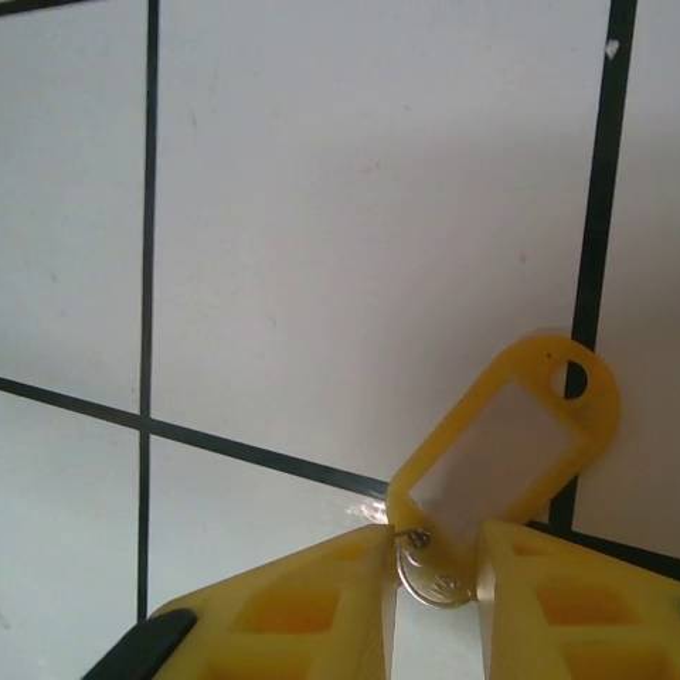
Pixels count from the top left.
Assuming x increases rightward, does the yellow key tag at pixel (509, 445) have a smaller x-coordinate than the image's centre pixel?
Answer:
No.
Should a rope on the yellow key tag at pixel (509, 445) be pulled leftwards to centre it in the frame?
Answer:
Yes.
